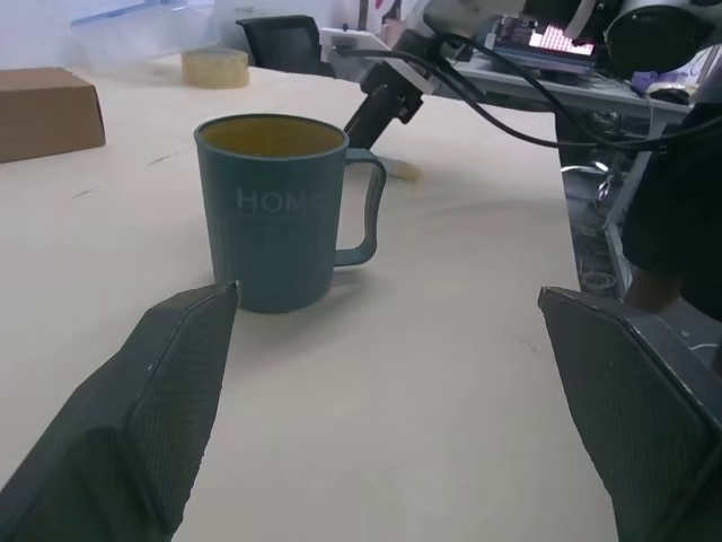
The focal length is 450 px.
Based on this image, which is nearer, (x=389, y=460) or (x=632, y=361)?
(x=632, y=361)

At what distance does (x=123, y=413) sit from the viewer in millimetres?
55

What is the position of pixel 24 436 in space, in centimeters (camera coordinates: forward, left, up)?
(17.9, 13.8, -6.7)

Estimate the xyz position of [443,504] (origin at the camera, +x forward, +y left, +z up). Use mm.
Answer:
(172, -32, -90)

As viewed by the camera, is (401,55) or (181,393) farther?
(401,55)

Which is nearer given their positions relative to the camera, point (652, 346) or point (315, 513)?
point (652, 346)

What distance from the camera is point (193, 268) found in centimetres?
28.3

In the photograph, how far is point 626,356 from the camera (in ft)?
0.23

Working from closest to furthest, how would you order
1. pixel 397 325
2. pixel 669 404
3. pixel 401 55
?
pixel 669 404, pixel 397 325, pixel 401 55

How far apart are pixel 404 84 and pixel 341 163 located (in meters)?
0.20

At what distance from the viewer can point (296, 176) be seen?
0.21 m

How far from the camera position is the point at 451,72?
1.275 feet

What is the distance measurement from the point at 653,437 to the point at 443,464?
0.14 m

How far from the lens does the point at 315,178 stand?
21.5cm

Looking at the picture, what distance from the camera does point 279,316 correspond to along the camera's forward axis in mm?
250

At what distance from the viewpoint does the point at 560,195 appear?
442mm

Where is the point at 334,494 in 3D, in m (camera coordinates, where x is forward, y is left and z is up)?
(0.171, 0.010, -0.085)

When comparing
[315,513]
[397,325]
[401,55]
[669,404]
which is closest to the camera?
[669,404]

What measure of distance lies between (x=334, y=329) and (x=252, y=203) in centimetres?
8.3

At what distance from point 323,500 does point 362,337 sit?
95 mm

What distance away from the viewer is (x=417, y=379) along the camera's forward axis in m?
0.22

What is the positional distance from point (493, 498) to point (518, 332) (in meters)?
0.11

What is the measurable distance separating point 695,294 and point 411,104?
790mm
